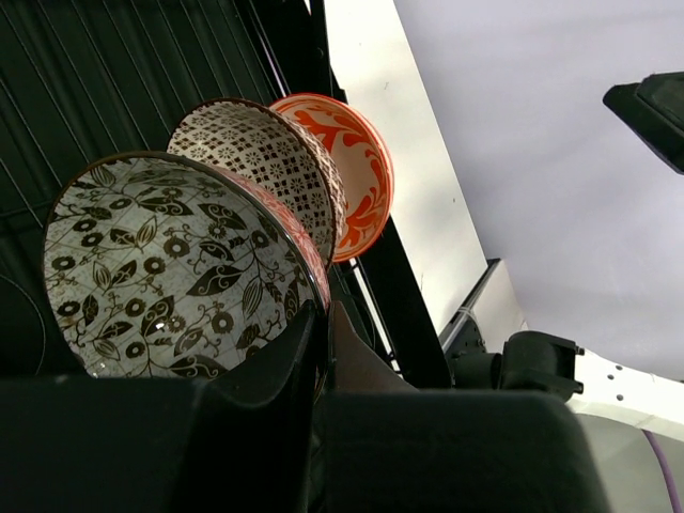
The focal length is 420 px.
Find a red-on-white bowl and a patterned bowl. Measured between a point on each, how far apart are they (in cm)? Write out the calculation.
Red-on-white bowl: pixel (355, 136), depth ≈ 26.8 cm
Patterned bowl: pixel (238, 136), depth ≈ 22.8 cm
Gap across the image ≈ 6.6 cm
Depth gap = 26.8 − 22.8 = 4.0 cm
Total distance = √(gap across the image² + depth gap²) = √(6.6² + 4.0²) = 7.7 cm
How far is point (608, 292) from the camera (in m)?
0.687
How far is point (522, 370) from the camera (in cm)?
46.2
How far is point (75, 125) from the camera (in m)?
0.240
